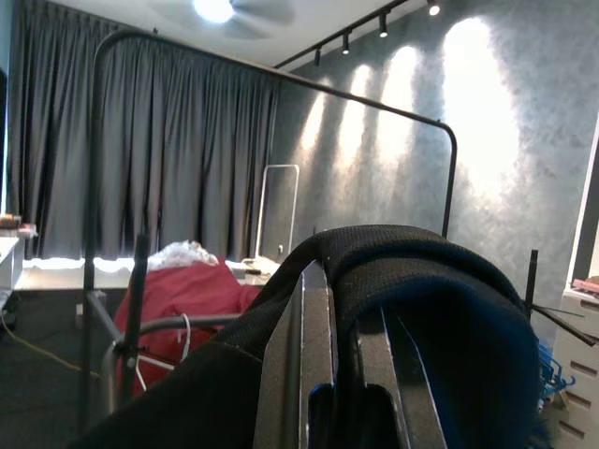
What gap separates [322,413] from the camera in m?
0.063

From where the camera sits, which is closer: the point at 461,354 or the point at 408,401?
the point at 408,401

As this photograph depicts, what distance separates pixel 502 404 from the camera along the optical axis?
0.090 meters

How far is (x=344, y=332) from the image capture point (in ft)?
0.243

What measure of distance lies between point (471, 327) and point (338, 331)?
0.115ft

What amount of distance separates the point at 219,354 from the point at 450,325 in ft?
0.189

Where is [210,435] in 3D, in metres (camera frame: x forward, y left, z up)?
(0.092, 0.022, -0.051)

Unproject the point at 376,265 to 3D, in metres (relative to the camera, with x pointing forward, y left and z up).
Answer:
(0.089, -0.018, -0.009)

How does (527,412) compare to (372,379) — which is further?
(527,412)

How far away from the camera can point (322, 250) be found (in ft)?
0.353

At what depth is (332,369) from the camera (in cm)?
6.6

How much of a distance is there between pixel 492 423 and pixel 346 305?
0.165 ft

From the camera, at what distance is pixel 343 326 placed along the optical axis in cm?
7.5

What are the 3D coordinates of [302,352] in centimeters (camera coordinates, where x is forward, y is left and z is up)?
(6.8, 0.0, -2.3)

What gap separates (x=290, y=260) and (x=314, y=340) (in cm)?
5.5

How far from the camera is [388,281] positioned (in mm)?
80

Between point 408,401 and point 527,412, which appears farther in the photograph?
point 527,412

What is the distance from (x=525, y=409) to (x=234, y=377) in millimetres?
70

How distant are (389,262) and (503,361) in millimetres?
35

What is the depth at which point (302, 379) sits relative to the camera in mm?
64

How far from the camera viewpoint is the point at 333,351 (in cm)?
6.9
